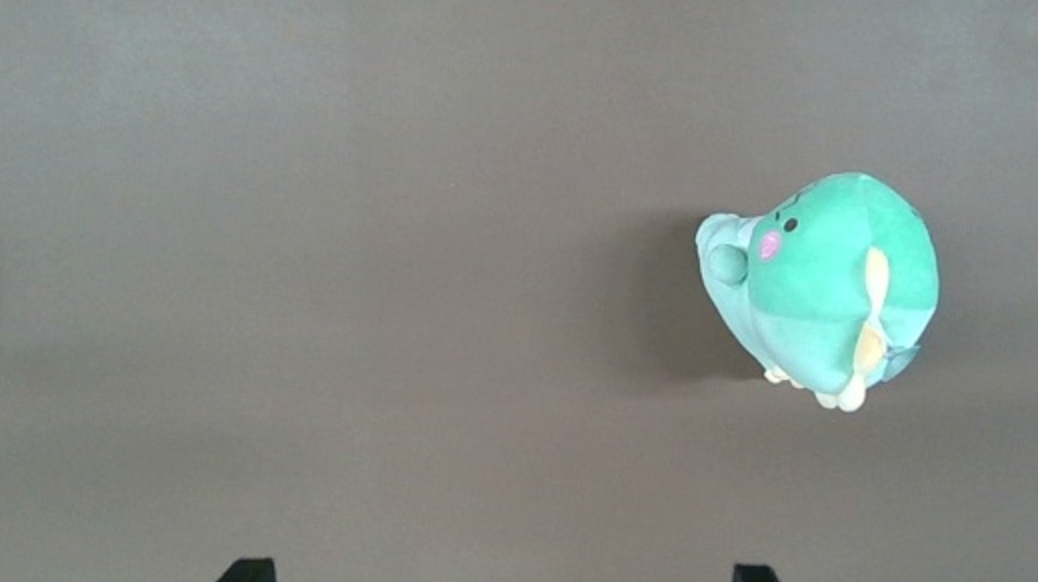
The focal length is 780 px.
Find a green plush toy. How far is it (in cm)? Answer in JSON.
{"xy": [823, 283], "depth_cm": 41.3}
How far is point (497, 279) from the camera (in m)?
0.59
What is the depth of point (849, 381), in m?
0.42
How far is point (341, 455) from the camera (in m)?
0.61
